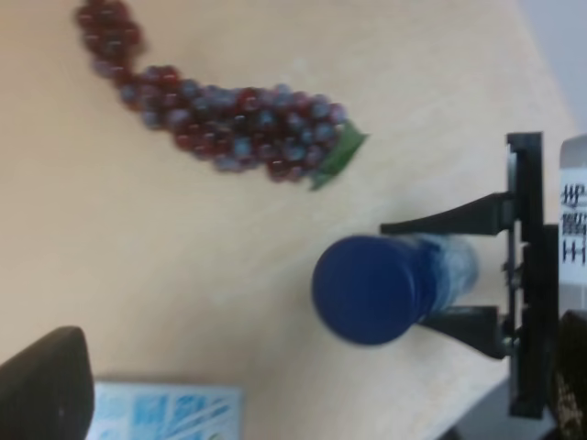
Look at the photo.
Relative to the jaws, the side-to-side position of the green leaf seen at (339, 158) is 3.5 cm right.
Counting only the direction the gripper points, the green leaf seen at (339, 158) is ahead of the jaw tips by 36.8 cm.
